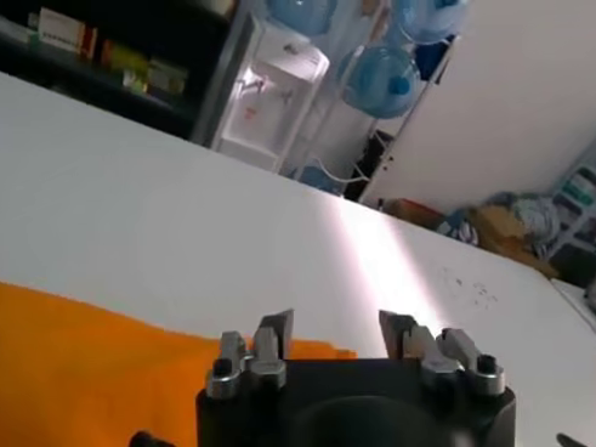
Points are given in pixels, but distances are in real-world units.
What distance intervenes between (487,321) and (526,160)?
6.836 ft

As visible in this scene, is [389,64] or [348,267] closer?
[348,267]

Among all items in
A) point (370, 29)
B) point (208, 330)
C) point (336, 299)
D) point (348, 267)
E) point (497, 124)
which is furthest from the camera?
point (497, 124)

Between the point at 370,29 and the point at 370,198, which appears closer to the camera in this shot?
the point at 370,29

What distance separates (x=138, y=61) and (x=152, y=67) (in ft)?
0.17

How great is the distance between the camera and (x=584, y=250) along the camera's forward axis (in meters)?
2.41

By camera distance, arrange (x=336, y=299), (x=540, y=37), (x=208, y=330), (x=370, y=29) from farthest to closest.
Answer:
(x=540, y=37)
(x=370, y=29)
(x=336, y=299)
(x=208, y=330)

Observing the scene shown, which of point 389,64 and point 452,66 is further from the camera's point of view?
point 452,66

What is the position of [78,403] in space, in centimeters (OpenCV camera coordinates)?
(-13.1, 10.8, 24.5)

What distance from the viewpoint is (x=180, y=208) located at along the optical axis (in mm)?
460

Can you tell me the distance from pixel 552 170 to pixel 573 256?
1.901 feet

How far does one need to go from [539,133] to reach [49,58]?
7.736 feet

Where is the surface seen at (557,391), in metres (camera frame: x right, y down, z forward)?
(0.341, 0.221, 0.496)

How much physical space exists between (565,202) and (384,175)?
1.21 m

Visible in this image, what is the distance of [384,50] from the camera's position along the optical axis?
1.54 metres

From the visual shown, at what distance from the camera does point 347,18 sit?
4.964 ft

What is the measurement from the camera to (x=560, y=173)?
7.766 feet

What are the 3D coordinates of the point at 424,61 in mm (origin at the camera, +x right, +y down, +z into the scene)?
(508, -651, 1575)

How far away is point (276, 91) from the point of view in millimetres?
1501

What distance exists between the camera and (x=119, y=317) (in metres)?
0.30

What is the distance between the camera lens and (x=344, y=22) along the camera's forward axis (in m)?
1.52

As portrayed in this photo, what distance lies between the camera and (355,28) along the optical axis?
1507 millimetres

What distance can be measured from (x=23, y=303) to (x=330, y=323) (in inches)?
10.30
